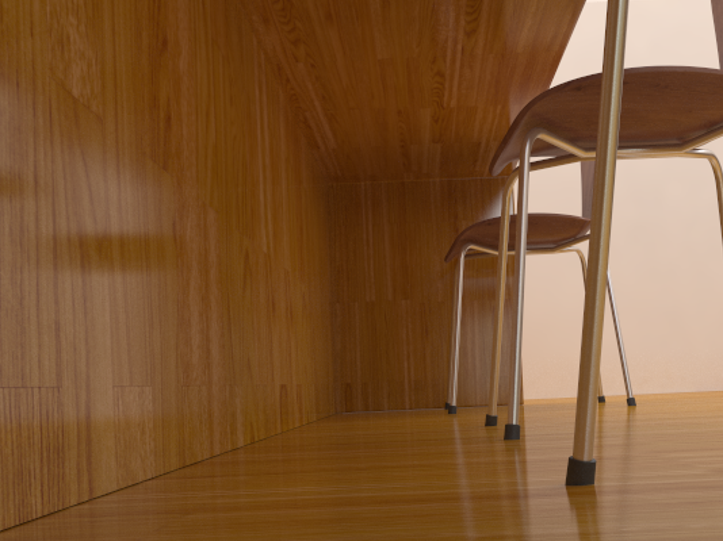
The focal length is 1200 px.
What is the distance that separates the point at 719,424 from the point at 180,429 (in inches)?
26.9

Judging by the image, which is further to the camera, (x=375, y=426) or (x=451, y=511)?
(x=375, y=426)

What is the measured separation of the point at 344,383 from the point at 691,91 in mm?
1680

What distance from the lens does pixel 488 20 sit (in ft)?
5.48

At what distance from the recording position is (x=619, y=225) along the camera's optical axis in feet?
12.0

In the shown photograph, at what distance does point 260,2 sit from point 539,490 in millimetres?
1021

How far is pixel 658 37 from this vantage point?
370cm

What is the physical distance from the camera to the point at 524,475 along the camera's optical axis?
79 cm

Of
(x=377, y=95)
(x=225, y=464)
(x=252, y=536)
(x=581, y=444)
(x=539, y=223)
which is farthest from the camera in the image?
(x=539, y=223)

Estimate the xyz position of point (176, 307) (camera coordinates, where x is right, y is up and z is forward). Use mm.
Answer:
(-162, -33, 1065)

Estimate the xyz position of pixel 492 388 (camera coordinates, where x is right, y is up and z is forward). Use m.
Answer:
(0.18, -0.17, 1.66)

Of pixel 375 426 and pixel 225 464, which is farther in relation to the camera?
pixel 375 426

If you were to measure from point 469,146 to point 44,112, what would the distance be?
1.88 metres

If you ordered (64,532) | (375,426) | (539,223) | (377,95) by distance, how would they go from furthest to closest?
(539,223), (377,95), (375,426), (64,532)

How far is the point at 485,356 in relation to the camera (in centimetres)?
288

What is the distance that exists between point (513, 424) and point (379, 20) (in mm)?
648

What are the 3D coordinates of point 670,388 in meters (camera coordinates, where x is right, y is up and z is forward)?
(0.94, -0.36, 3.60)

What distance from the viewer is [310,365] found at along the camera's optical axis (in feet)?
7.48

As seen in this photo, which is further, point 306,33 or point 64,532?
point 306,33

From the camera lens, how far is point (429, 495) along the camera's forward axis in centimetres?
68

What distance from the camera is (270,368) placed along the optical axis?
1.68 meters

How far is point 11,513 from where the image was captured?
618mm

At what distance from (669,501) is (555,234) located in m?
1.91
